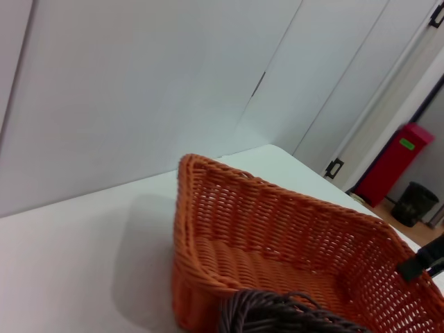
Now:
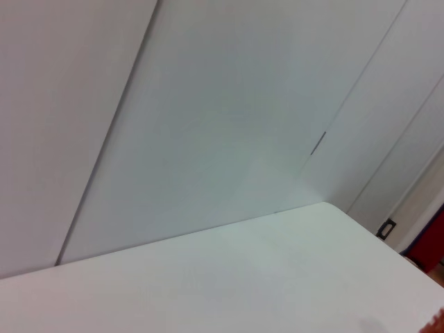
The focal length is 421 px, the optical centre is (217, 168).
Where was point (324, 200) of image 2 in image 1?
[269, 142]
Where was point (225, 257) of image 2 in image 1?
[167, 203]
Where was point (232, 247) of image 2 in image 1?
[175, 193]
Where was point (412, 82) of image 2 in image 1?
[352, 18]
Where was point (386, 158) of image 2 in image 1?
[330, 98]
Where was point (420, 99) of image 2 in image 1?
[361, 36]
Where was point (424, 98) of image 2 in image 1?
[365, 34]
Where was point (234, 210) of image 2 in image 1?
[175, 157]
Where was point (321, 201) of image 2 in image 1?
[267, 144]
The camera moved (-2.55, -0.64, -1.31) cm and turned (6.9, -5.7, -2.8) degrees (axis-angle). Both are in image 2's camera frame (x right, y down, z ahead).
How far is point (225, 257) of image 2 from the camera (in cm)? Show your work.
Same point in image 1: (167, 203)
Lens distortion: small
Without the rotation = (167, 203) rotated by (-6.9, 5.7, 2.8) degrees = (206, 253)
Disparity in x = 206 − 225 = -19 px
Pixels from centre = 206 − 217 = -11 px
Depth = (focal length × move right − pixels from centre × move ahead) ÷ disparity = (421 × (-2.55) − (-11) × (-1.31)) ÷ (-19) = (-1073.55 − 14.41) ÷ (-19) = -1087.96 ÷ (-19) = 57.3 cm
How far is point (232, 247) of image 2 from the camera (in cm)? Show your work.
Same point in image 1: (175, 193)
Lens distortion: small
Without the rotation = (175, 193) rotated by (-6.9, 5.7, 2.8) degrees = (214, 243)
Disparity in x = 214 − 232 = -18 px
Pixels from centre = 214 − 217 = -3 px
Depth = (focal length × move right − pixels from centre × move ahead) ÷ disparity = (421 × (-2.55) − (-3) × (-1.31)) ÷ (-18) = (-1073.55 − 3.93) ÷ (-18) = -1077.48 ÷ (-18) = 59.9 cm
